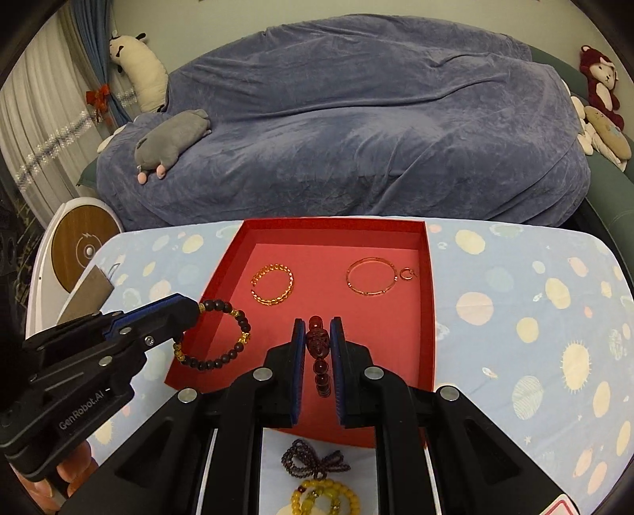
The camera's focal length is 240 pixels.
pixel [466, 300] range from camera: 24.7 cm
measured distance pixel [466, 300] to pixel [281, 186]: 67.0 cm
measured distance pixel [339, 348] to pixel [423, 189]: 73.9 cm
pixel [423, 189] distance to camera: 70.0 cm
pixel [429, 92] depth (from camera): 76.6 cm
